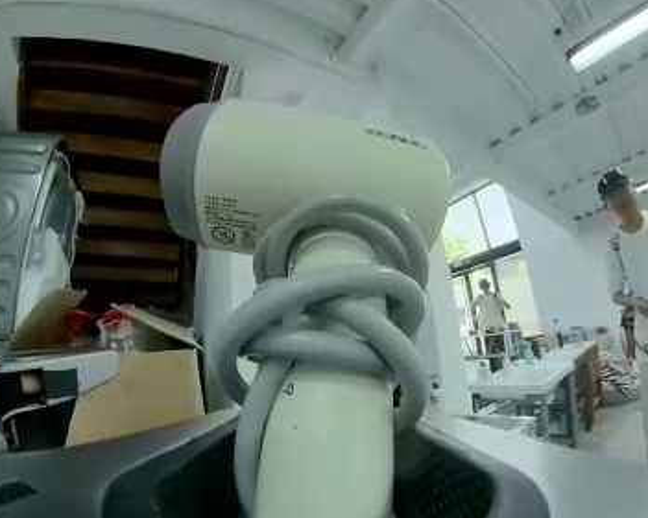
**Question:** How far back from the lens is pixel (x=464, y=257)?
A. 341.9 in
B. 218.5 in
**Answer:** B. 218.5 in

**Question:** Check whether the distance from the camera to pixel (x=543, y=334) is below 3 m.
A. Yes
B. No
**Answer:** B. No

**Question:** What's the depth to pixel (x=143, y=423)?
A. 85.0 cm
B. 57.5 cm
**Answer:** B. 57.5 cm

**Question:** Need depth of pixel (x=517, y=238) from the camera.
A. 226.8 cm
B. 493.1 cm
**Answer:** B. 493.1 cm

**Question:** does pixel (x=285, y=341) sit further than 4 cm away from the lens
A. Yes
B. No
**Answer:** A. Yes

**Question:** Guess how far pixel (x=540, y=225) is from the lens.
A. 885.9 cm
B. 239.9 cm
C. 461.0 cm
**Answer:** C. 461.0 cm

